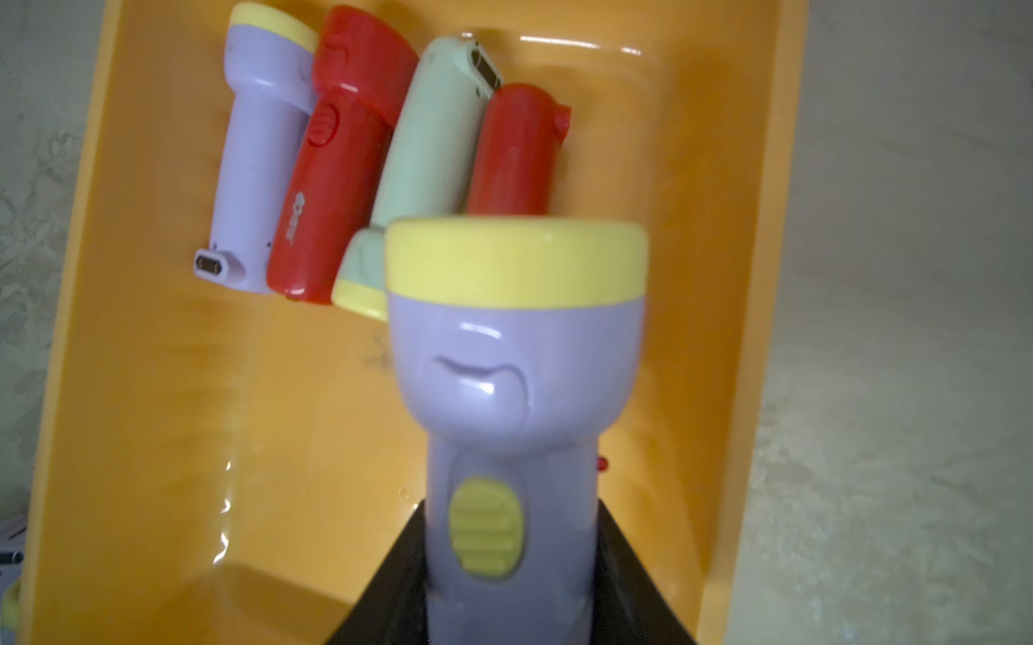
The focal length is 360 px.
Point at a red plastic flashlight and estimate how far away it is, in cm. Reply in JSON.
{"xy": [525, 126], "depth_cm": 15.3}
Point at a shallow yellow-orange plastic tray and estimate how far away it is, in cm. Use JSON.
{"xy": [227, 491], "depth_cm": 21.1}
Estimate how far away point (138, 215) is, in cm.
15.8
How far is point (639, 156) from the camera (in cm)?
18.0
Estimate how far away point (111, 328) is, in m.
0.157
